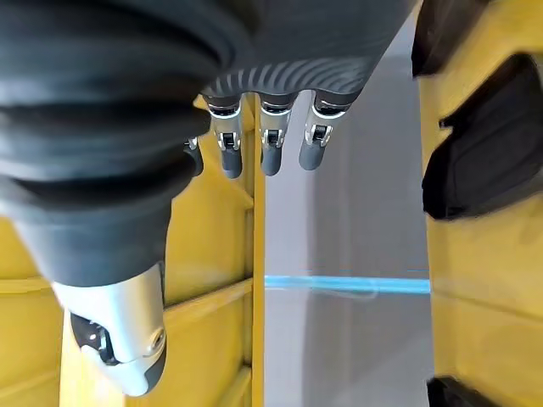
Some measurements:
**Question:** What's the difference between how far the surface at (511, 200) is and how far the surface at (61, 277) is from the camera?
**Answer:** 0.134 metres

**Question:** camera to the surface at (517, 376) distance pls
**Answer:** 0.215 metres

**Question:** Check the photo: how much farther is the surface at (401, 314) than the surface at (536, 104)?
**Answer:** 0.362 metres

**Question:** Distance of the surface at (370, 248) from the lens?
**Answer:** 0.562 metres

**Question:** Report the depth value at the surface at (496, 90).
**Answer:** 0.196 metres

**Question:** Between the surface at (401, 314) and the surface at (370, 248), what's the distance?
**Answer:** 0.139 metres

